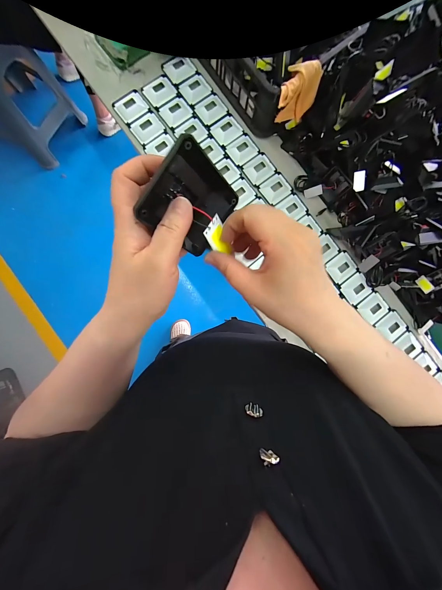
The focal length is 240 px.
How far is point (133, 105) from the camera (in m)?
0.61
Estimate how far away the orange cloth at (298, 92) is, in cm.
55.2
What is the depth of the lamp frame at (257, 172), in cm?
63.2
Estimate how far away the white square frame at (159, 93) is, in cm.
62.7
